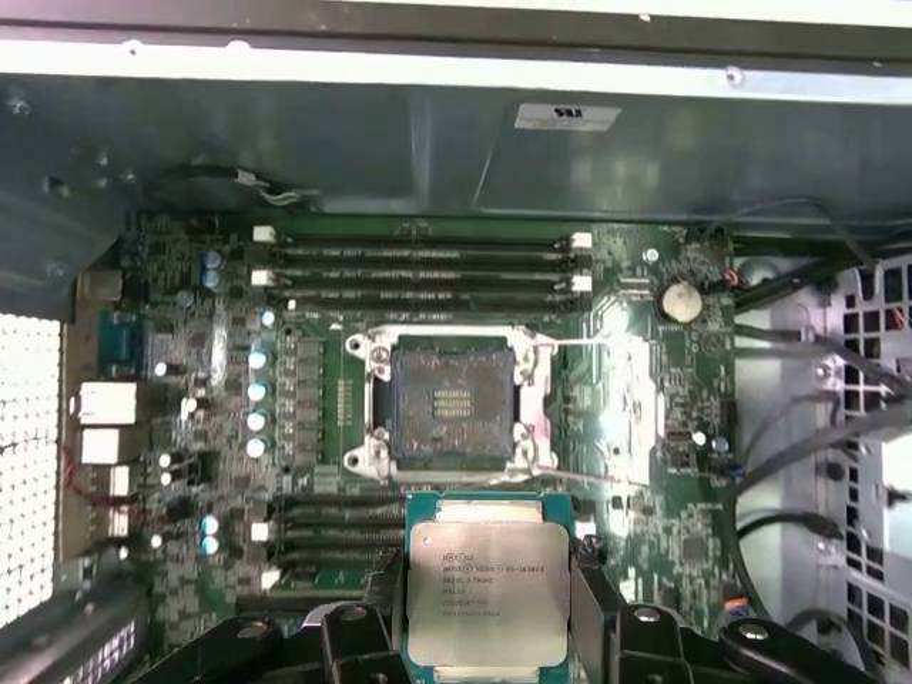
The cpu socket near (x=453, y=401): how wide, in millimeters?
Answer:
Approximately 85 millimeters.
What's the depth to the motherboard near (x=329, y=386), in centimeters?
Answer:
About 27.3 centimeters.
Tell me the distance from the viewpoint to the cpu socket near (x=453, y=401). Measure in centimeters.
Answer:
That's 27.4 centimeters.
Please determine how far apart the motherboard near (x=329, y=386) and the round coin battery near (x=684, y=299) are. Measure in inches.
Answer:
Just about 7.1 inches.
